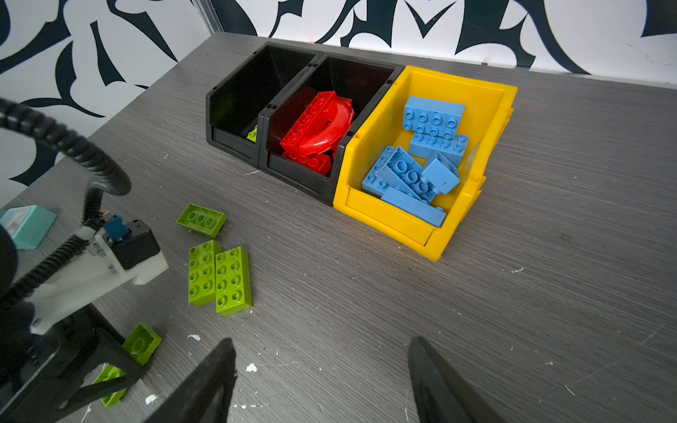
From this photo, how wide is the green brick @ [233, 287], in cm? 3.5 centimeters.
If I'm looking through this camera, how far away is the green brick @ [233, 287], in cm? 25.7 centimeters.
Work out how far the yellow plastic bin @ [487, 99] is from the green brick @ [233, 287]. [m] 0.332 meters.
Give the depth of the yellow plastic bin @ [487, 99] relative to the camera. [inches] 10.0 inches.
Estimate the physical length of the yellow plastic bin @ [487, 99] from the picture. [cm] 18.5 centimeters.
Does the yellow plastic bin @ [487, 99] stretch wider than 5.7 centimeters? Yes.
